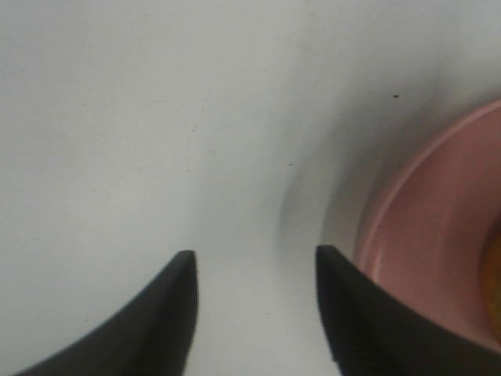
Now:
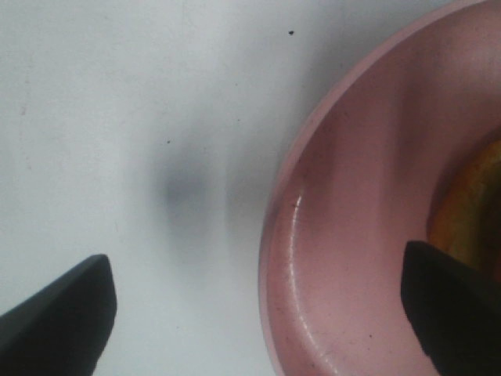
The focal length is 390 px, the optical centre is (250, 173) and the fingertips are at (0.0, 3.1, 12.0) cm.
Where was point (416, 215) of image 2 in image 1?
[470, 255]
